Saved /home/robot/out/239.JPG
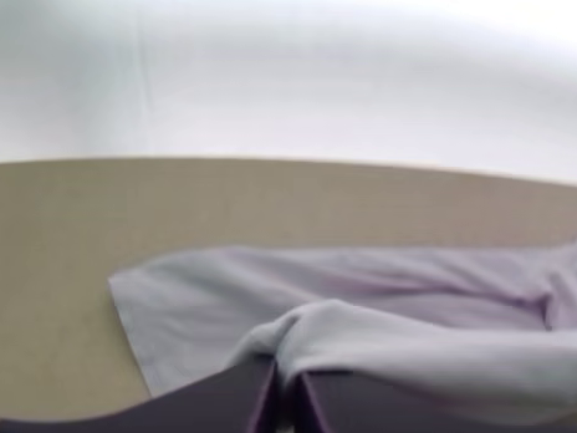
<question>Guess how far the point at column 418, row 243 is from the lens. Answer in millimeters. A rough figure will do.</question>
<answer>416</answer>
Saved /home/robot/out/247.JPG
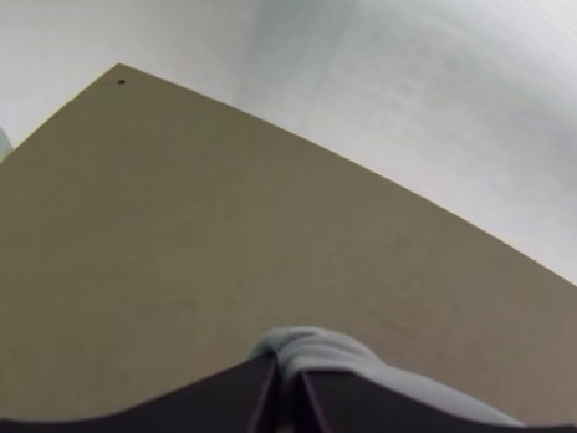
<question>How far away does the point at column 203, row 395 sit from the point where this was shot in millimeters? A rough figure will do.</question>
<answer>67</answer>
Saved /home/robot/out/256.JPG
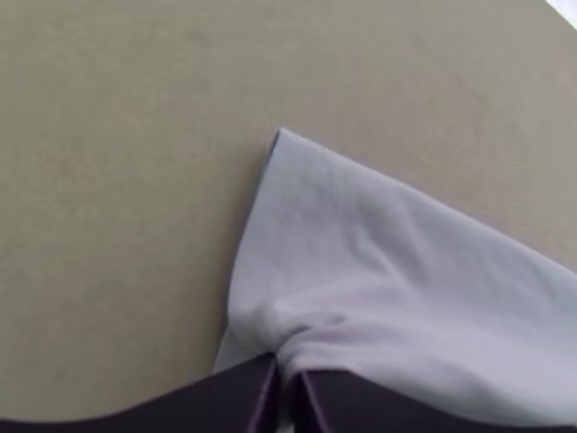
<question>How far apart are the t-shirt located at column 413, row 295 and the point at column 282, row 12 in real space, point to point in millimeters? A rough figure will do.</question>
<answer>137</answer>
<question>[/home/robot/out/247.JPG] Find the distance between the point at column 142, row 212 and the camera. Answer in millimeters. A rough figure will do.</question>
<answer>285</answer>
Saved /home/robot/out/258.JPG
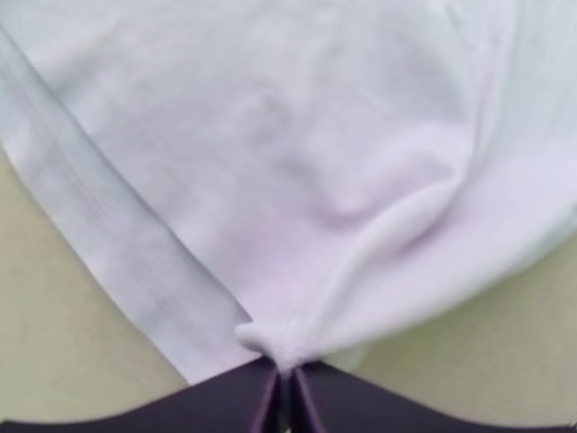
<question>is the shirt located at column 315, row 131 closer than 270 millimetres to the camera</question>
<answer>yes</answer>
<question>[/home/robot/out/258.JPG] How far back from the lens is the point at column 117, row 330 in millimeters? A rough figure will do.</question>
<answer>148</answer>
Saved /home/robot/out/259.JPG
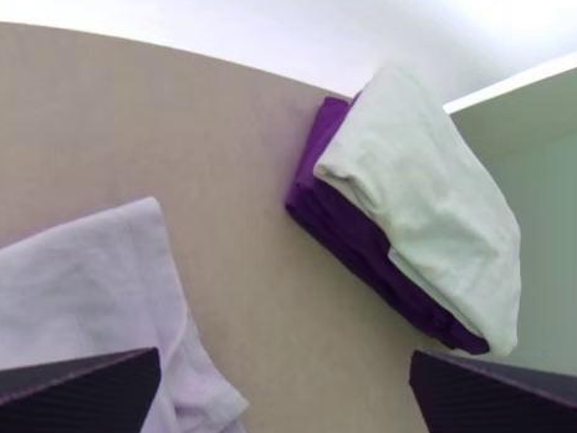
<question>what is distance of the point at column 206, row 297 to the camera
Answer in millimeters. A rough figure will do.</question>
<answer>286</answer>
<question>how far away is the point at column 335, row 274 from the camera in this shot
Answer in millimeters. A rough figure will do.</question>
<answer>395</answer>
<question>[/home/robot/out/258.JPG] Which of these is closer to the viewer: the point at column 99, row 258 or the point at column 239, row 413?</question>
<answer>point at column 239, row 413</answer>
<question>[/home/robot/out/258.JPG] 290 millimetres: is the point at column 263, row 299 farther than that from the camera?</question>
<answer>no</answer>
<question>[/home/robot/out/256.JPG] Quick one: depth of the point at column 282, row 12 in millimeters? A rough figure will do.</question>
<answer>181</answer>
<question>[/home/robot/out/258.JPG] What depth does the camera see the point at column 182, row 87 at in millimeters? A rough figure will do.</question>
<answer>144</answer>
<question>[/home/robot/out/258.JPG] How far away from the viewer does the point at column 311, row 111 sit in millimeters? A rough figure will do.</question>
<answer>157</answer>
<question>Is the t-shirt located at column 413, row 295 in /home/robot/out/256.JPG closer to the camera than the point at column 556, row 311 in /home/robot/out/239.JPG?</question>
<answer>yes</answer>
